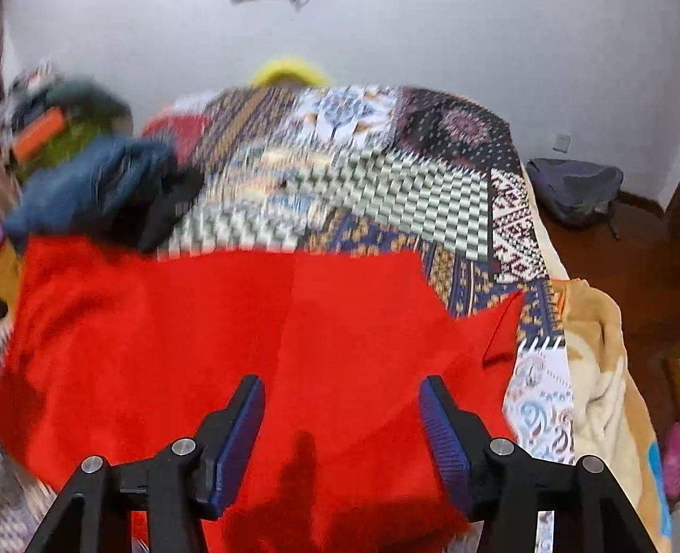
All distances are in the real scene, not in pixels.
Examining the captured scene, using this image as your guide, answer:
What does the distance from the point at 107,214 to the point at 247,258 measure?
0.17 m

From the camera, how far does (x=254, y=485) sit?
14.0 cm

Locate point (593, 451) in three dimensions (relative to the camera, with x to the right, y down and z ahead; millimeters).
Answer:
(178, 116, 153)

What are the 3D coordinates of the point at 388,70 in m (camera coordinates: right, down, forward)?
(0.190, -0.836, 1.129)

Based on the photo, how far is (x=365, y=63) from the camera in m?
1.12

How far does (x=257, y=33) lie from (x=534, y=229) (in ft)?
4.15

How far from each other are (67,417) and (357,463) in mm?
228

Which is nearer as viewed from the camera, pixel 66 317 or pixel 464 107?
pixel 66 317

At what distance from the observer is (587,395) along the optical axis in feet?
0.59

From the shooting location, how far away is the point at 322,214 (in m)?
0.36

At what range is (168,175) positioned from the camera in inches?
14.97

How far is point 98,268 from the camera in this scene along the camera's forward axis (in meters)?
0.28

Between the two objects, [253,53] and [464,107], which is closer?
[464,107]

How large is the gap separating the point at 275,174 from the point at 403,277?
217mm

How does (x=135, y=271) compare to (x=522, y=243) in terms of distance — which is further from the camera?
(x=522, y=243)

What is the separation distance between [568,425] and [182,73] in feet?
5.47

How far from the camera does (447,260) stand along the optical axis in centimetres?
35.6

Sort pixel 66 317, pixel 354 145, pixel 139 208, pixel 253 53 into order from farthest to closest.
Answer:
pixel 253 53, pixel 354 145, pixel 139 208, pixel 66 317

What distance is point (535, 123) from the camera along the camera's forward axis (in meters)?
1.16

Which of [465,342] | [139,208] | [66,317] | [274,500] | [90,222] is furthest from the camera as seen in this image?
[139,208]

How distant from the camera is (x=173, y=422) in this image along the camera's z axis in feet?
0.60

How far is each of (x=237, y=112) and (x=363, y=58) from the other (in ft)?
2.65

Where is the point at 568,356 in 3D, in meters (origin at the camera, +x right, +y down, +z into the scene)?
(0.180, 0.059, 0.207)
